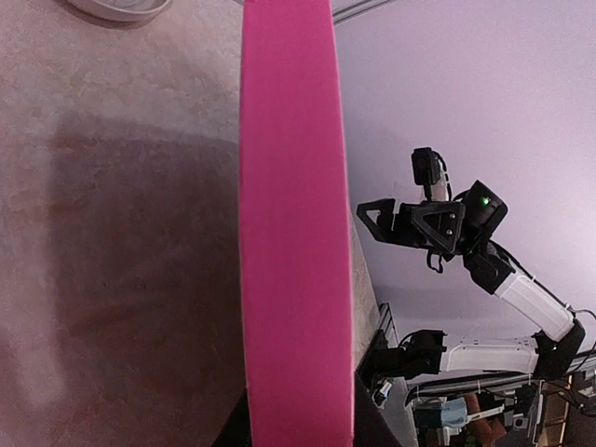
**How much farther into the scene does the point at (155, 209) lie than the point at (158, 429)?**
Estimated 6.1 centimeters.

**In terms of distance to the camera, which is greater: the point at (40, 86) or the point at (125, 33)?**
The point at (125, 33), I'd say.

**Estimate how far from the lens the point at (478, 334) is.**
About 72.3 centimeters.

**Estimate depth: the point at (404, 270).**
I'd estimate 77.7 centimeters.

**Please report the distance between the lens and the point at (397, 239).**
It's 47.2 centimeters away.

